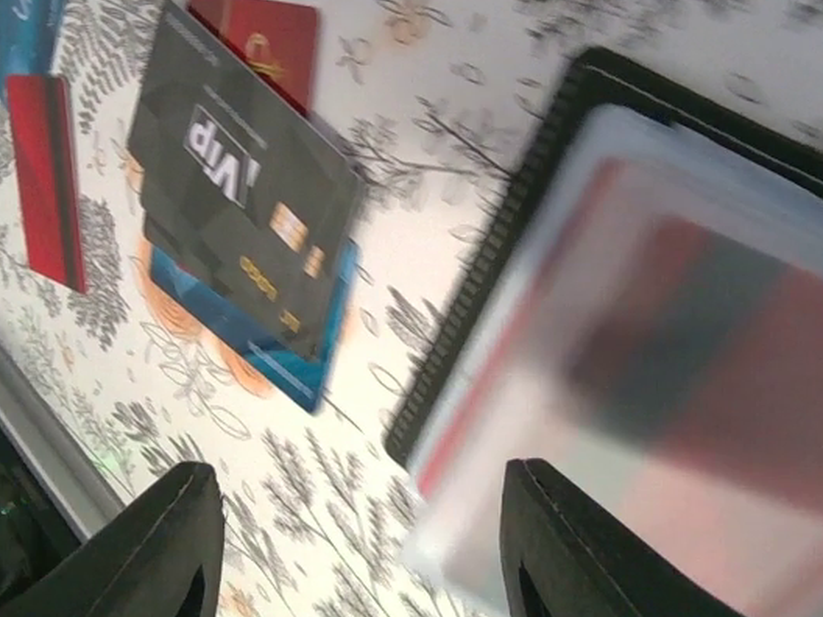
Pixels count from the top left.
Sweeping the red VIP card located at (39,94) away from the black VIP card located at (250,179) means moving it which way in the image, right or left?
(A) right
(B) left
(B) left
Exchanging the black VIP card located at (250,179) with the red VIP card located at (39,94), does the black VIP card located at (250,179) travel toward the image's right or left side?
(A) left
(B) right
(A) left
